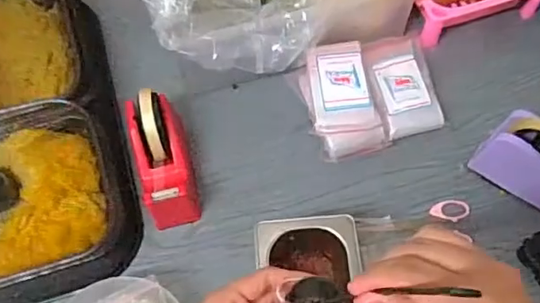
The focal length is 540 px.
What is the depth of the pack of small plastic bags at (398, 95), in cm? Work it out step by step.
Endpoints: (386, 39), (418, 134)
Physical size ≈ 13.7 cm
Size in pixels = √((418 - 386)² + (134 - 39)²) = 100 px
Depth = focal length × physical size / size in pixels = 540 × 13.7 / 100 = 74.0 cm
